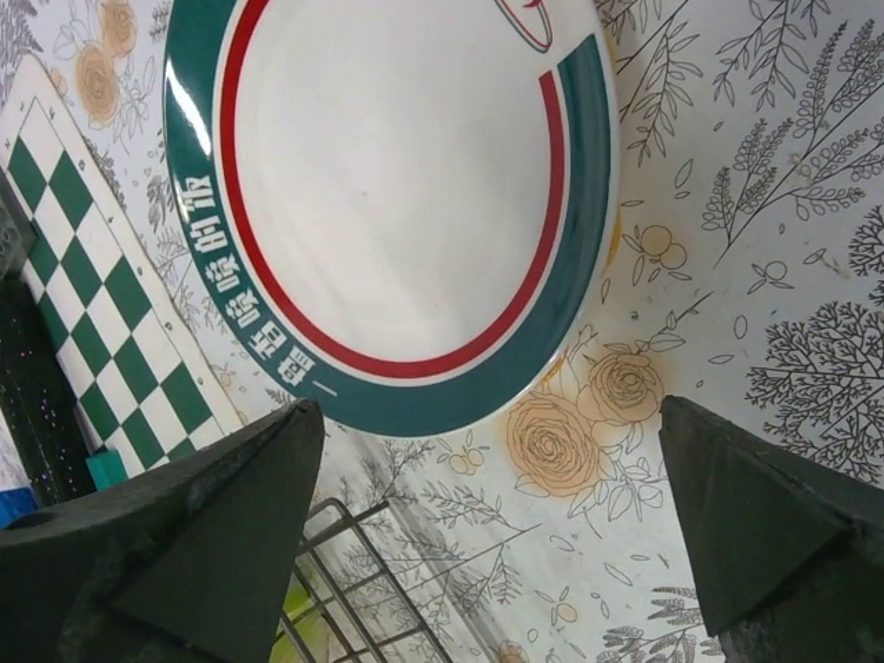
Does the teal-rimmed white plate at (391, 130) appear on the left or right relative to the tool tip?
left
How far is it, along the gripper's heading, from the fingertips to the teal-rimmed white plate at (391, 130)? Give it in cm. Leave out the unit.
12.6
